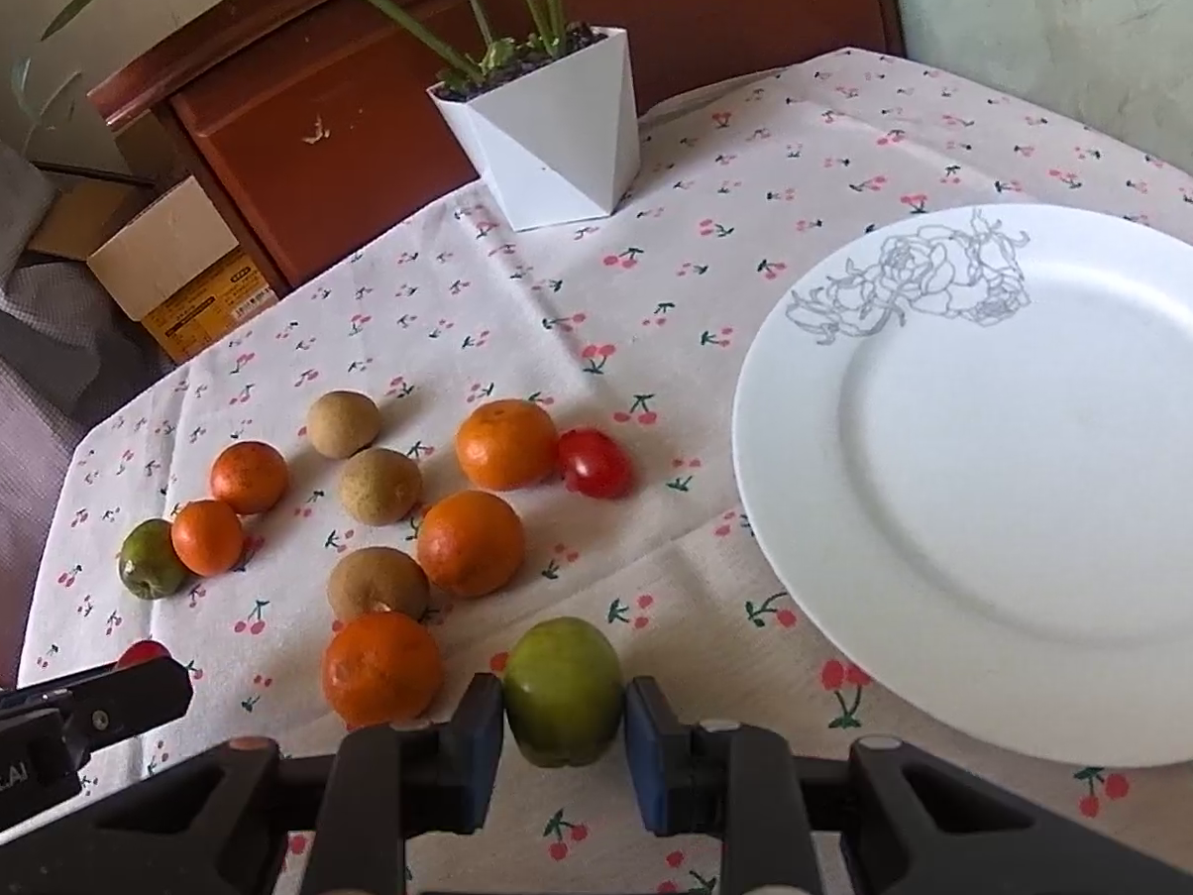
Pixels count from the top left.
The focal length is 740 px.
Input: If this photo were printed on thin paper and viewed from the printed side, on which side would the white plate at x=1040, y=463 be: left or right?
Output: right
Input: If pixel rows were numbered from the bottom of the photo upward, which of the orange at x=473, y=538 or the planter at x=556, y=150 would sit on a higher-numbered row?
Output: the planter
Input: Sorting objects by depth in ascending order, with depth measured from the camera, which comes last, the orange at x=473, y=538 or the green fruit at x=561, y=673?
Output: the orange
